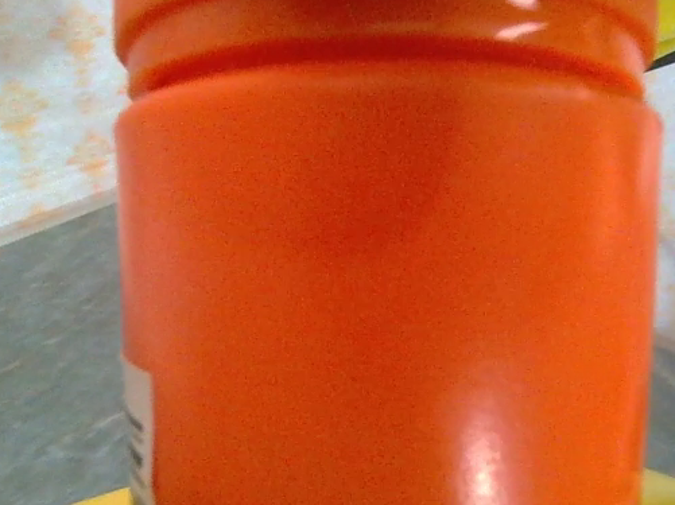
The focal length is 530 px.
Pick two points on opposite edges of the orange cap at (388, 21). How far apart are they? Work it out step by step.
Actual size ≈ 5.3 cm
Edge pixels: (115, 21), (655, 21)
Size in the image = 655 − 115 = 540 px
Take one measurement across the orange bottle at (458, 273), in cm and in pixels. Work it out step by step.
Actual size ≈ 5.4 cm
Edge pixels: (123, 273), (652, 273)
Size in the image = 652 − 123 = 529 px
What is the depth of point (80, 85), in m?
0.527
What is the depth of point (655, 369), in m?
0.518
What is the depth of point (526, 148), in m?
0.045
